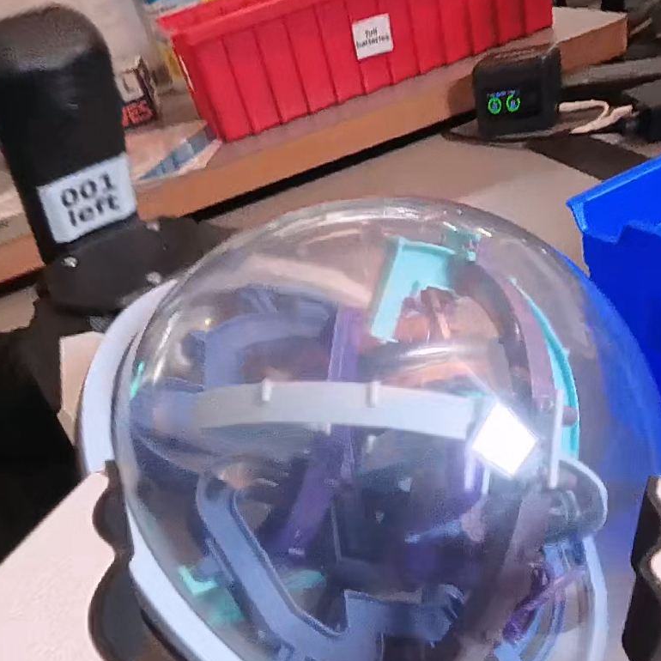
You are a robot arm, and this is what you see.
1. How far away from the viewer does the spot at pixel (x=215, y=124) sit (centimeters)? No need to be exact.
84 cm
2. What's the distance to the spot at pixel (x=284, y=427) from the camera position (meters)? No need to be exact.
0.13 m
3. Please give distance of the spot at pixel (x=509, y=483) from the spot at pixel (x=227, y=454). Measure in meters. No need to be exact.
0.05 m
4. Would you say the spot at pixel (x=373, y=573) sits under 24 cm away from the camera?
yep
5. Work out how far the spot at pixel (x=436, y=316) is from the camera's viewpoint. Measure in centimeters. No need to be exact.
15 cm
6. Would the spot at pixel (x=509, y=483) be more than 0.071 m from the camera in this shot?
yep
